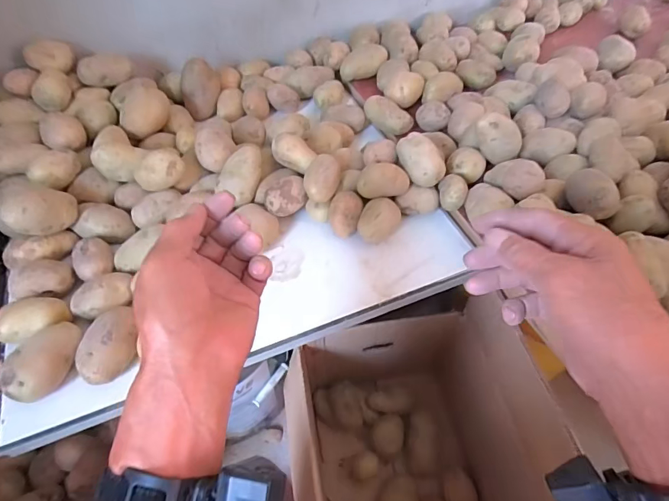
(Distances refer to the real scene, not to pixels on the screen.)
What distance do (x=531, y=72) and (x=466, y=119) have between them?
19.6 centimetres

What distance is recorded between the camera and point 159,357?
0.838 feet

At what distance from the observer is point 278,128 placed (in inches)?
27.80

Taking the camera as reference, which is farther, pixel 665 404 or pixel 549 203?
pixel 549 203

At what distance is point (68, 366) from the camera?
1.561ft

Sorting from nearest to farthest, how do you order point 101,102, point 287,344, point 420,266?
point 287,344 < point 420,266 < point 101,102

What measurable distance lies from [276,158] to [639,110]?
0.568 m

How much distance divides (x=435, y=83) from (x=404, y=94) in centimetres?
6.3

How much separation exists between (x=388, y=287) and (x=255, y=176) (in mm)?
237

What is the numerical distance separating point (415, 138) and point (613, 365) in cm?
41.1

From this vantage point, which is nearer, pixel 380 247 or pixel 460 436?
pixel 380 247

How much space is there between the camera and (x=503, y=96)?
731mm

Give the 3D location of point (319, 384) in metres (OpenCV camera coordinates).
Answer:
(-0.027, 0.242, 0.789)

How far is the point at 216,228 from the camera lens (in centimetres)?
34.4

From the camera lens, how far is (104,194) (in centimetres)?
62.1

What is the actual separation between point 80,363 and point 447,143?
0.560 metres

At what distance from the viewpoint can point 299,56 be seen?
2.771ft

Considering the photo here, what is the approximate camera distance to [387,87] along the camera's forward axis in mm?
746

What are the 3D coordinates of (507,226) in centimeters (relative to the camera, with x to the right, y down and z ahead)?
(13.0, -1.8, 32.7)

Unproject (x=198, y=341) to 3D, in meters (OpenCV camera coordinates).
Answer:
(-0.083, 0.055, 0.266)

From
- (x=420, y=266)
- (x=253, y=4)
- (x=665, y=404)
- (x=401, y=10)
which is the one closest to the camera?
(x=665, y=404)

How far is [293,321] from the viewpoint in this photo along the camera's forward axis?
20.76 inches
